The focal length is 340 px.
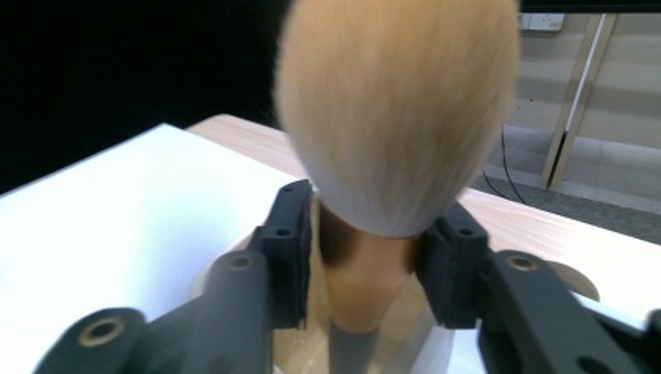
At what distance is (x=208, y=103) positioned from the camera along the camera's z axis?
1.403 meters

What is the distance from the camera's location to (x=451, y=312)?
0.077m

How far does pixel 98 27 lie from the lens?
1019mm

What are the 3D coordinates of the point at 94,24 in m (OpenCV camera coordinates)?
(-0.706, -0.492, 1.009)

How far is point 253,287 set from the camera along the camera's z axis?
61 mm

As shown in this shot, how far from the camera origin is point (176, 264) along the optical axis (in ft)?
0.924

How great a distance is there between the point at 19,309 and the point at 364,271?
312 mm

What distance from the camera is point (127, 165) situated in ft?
1.423

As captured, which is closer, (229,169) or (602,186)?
(229,169)

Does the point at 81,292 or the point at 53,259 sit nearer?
the point at 81,292

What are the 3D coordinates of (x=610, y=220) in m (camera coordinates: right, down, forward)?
(0.983, 0.115, 1.172)

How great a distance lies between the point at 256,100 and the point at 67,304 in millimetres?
1276

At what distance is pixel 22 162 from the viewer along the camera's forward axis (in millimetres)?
975

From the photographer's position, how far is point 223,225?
31.6 cm

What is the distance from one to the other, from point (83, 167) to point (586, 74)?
4.274 feet

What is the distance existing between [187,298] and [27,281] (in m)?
0.155

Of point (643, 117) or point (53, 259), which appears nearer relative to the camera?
point (53, 259)

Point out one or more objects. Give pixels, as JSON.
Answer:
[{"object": "fluffy brush", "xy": [393, 117]}]
